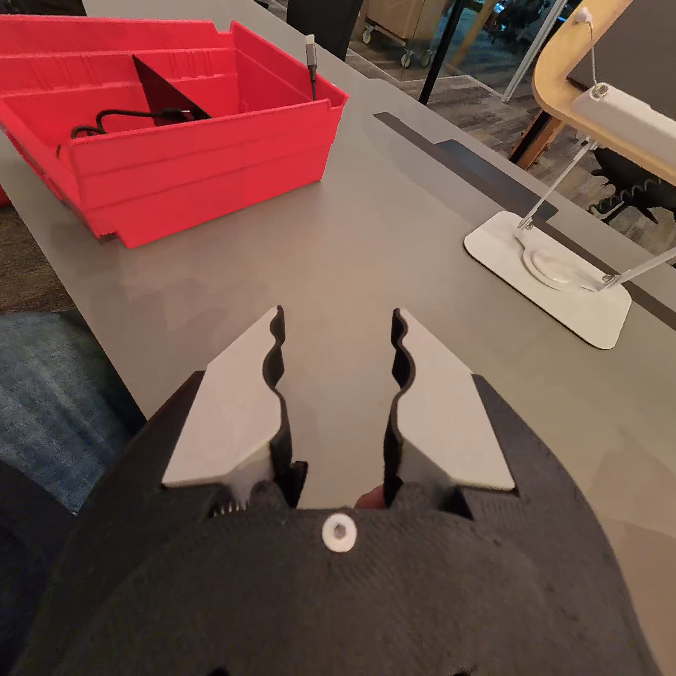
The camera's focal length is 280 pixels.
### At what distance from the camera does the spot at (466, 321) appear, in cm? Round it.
32 cm

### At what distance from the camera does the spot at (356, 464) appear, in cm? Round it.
22 cm

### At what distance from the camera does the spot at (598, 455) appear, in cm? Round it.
27 cm

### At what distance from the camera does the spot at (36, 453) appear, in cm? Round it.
19 cm

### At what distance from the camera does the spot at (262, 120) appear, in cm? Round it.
27 cm

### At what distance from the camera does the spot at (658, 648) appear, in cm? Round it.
20 cm

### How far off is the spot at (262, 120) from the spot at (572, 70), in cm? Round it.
30 cm

